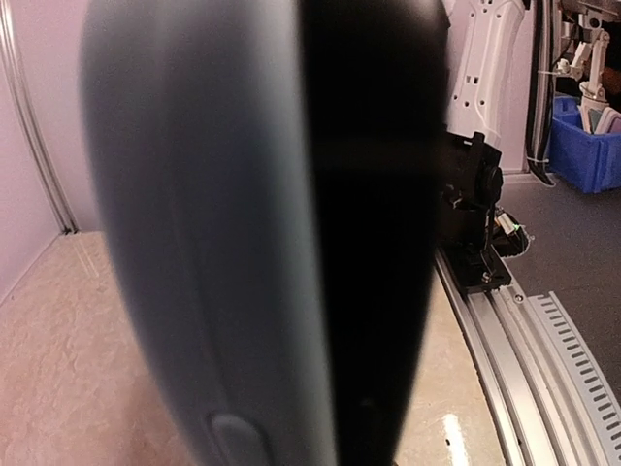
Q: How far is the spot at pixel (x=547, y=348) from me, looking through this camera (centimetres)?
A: 27.2 cm.
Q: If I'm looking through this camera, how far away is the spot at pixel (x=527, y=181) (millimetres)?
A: Maybe 563 mm.
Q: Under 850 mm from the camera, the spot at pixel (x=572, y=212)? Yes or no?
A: yes
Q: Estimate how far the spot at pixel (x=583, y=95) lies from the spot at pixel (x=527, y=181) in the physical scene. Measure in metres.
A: About 0.735 m.
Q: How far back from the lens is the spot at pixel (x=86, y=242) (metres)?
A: It's 0.566 m away.
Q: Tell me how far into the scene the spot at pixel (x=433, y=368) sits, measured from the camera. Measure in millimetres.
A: Roughly 287 mm from the viewpoint.
